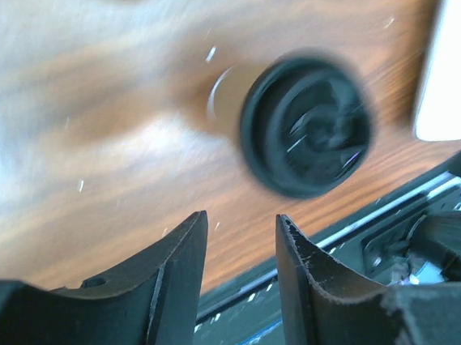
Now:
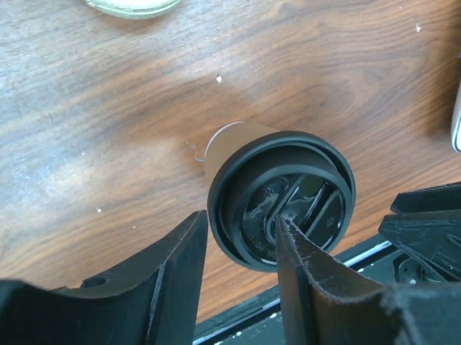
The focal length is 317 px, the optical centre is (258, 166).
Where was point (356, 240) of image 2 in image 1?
[329, 221]
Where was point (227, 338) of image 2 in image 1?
[206, 321]
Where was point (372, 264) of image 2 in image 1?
[343, 244]
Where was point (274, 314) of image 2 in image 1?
[252, 295]
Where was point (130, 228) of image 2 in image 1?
[113, 204]
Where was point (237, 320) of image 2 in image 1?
[216, 302]
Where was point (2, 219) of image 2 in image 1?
out of view
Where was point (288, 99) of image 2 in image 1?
hidden
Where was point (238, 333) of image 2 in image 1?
[217, 315]
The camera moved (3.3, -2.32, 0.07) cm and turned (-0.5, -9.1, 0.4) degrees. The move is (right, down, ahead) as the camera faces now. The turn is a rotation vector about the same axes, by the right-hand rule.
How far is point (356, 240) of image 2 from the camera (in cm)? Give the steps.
In image 1: (329, 221)
Lens distortion: small
With the camera's turn undone = (329, 221) rotated by (0.5, 9.1, -0.4) degrees = (385, 220)
Shift in x = 385 - 356 = 29 px
Pixels from centre = 385 - 258 = 127 px
Depth = (focal length * move right - pixels from centre * move ahead) / shift = (317 * 3.3 - 127 * 0.07) / 29 = (1046.1 - 8.89) / 29 = 1037.21 / 29 = 35.8 cm
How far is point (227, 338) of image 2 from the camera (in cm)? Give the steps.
In image 1: (206, 321)
Lens distortion: small
With the camera's turn undone = (206, 321) rotated by (0.5, 9.1, -0.4) degrees = (258, 316)
Shift in x = 258 - 227 = 31 px
Pixels from centre = 258 - 258 = 0 px
Depth = (focal length * move right - pixels from centre * move ahead) / shift = (317 * 3.3 - 0 * 0.07) / 31 = (1046.1 - 0) / 31 = 1046.1 / 31 = 33.7 cm
